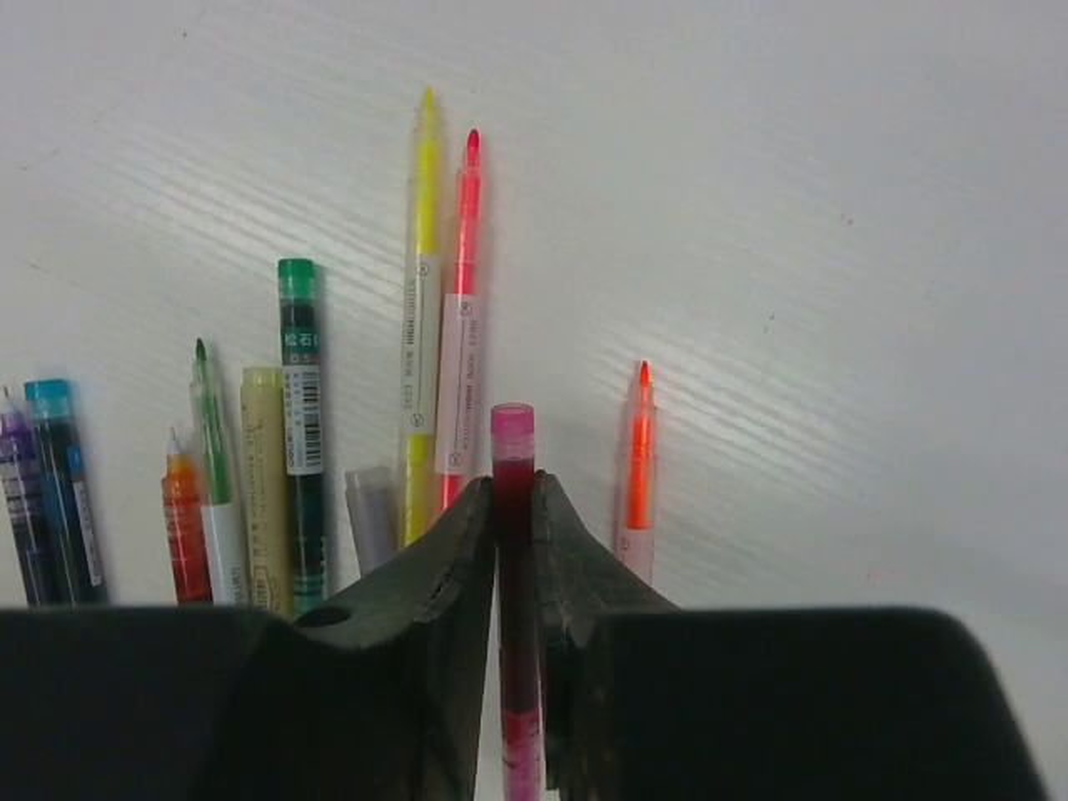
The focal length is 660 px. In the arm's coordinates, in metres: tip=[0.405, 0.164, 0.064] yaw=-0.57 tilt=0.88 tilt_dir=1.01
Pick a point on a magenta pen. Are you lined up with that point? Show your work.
Magenta pen: pixel (513, 438)
Where the gripper would land if lowered vertically: (513, 490)
Error right in the image ≈ 0.000 m
Error up in the image ≈ 0.012 m
Image right, in the arm's axes = (cos(yaw), sin(yaw)) = (cos(-0.57), sin(-0.57)) = (0.842, -0.540)
Image up, in the arm's axes = (-sin(yaw), cos(yaw)) = (0.540, 0.842)
Move = error right · image right + error up · image up = 0.000 · (0.842, -0.540) + 0.012 · (0.540, 0.842) = (0.006, 0.010) m
Target = tip + move = (0.405, 0.164) + (0.006, 0.010) = (0.411, 0.174) m
Distance to move = √(0.006² + 0.010²) = 0.012 m
Lined up (within 0.02 m)? 0.012 < 0.02, so yes
